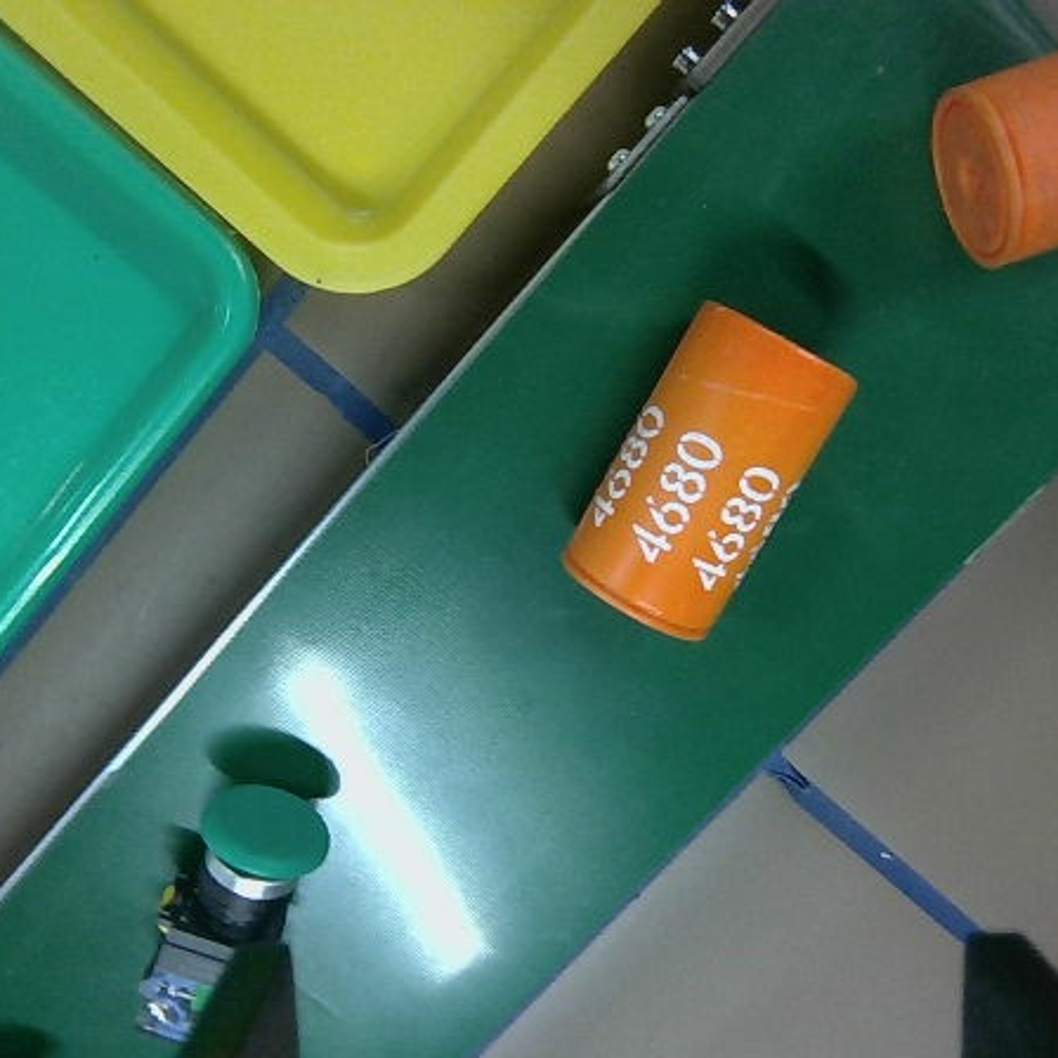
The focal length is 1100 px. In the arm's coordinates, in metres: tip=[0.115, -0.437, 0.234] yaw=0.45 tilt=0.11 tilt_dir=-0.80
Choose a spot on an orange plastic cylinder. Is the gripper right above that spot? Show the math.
Orange plastic cylinder: pixel (738, 419)
Where the gripper would land: (561, 637)
Gap right in the picture ≈ 0.044 m
Gap up in the picture ≈ 0.068 m
Picture right, in the arm's axes = (cos(yaw), sin(yaw)) = (cos(0.45), sin(0.45)) = (0.900, 0.435)
Picture up, in the arm's axes = (-sin(yaw), cos(yaw)) = (-0.435, 0.900)
Move = gap right × picture right + gap up × picture up = 0.044 × (0.900, 0.435) + 0.068 × (-0.435, 0.900) = (0.010, 0.080) m
Goal = tip + move = (0.115, -0.437) + (0.010, 0.080) = (0.125, -0.357) m
Distance to move = √(0.010² + 0.080²) = 0.081 m
Lined up (within 0.02 m)? 0.081 ≥ 0.02, so no
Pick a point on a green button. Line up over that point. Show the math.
Green button: pixel (265, 832)
Where the gripper would land: (561, 637)
Gap right in the picture ≈ -0.090 m
Gap up in the picture ≈ -0.054 m
Picture right, in the arm's axes = (cos(yaw), sin(yaw)) = (cos(0.45), sin(0.45)) = (0.900, 0.435)
Picture up, in the arm's axes = (-sin(yaw), cos(yaw)) = (-0.435, 0.900)
Move = gap right × picture right + gap up × picture up = -0.090 × (0.900, 0.435) + (-0.054) × (-0.435, 0.900) = (-0.058, -0.088) m
Goal = tip + move = (0.115, -0.437) + (-0.058, -0.088) = (0.057, -0.525) m
Distance to move = √((-0.058)² + (-0.088)²) = 0.105 m
Lined up to begin with (within 0.02 m)? 0.105 ≥ 0.02, so no
